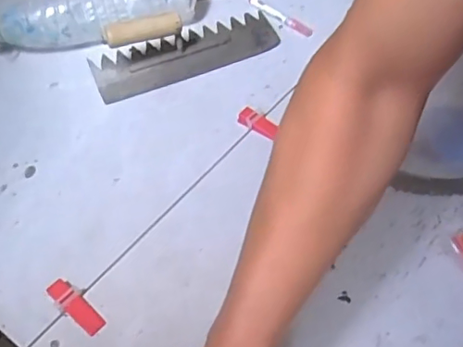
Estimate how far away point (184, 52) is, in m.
0.746
